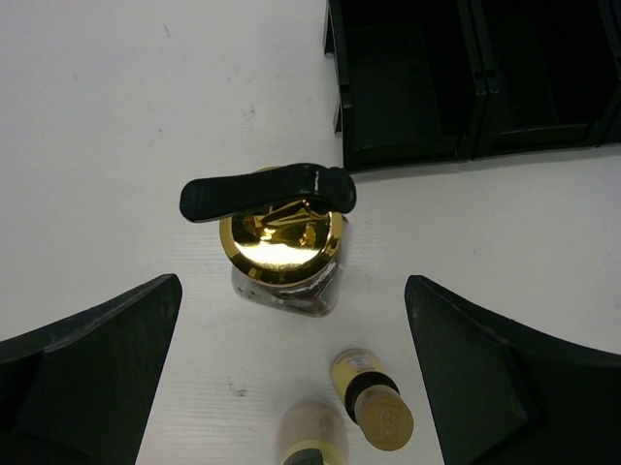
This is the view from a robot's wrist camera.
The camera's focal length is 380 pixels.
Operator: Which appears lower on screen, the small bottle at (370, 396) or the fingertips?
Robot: the small bottle at (370, 396)
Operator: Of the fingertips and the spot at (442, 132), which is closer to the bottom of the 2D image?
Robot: the fingertips
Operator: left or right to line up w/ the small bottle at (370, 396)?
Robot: right
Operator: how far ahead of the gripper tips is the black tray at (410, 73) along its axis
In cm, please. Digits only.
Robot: 30.3
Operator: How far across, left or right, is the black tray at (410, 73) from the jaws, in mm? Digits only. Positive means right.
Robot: +112
